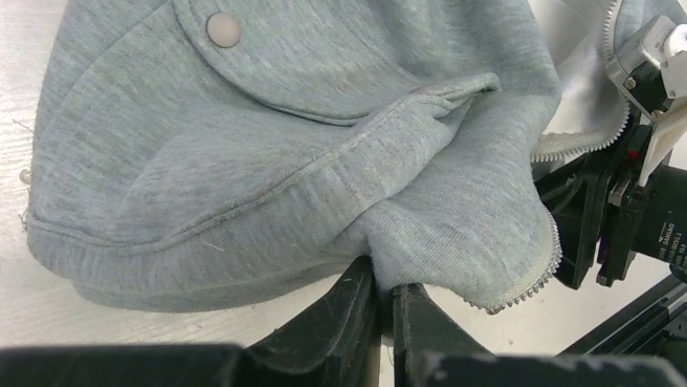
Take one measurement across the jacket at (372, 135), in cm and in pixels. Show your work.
Actual size ≈ 28.3 cm
Edges: (35, 135), (617, 135)
Apparent size = 617 - 35 = 582 px
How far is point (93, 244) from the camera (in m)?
0.182
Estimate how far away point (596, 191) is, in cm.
25.8
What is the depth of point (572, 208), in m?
0.281
